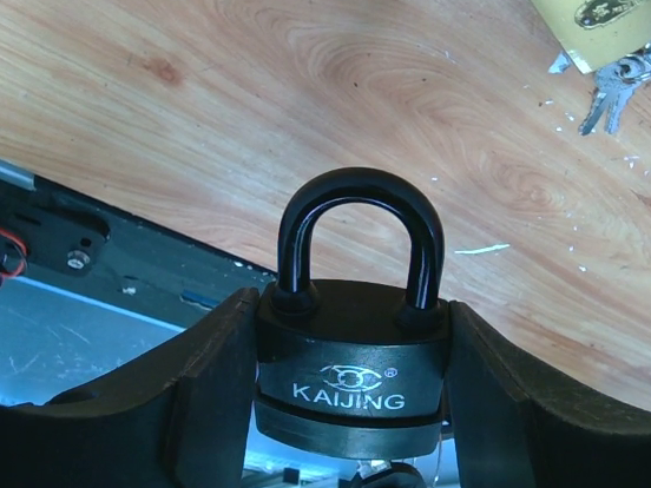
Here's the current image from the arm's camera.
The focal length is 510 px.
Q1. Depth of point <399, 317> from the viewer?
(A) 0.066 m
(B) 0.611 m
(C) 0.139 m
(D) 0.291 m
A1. (C)

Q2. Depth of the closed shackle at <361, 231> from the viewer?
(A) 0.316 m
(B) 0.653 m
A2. (A)

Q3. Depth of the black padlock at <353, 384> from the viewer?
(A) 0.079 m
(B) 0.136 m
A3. (B)

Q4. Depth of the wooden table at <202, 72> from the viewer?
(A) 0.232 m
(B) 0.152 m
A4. (A)

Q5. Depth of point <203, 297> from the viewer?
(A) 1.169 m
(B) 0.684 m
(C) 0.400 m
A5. (C)

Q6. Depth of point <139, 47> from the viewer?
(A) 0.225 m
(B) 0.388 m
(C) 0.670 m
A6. (A)

